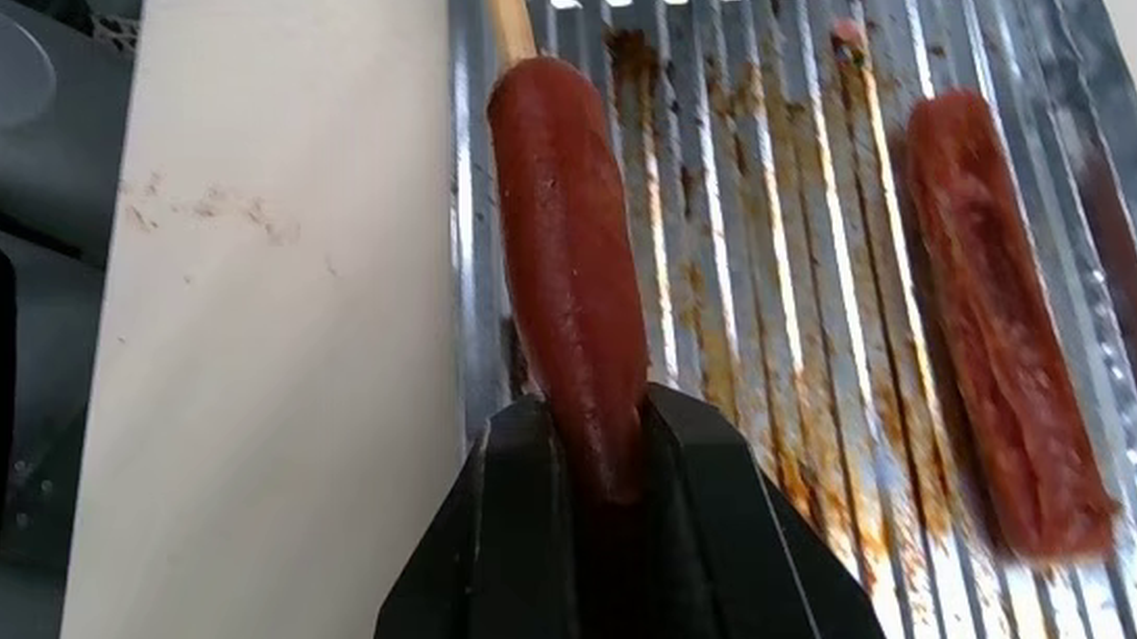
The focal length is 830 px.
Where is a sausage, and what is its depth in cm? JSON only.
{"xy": [1052, 502], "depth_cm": 14.6}
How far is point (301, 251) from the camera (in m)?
0.180
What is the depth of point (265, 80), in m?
0.194
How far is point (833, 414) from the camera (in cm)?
16.5
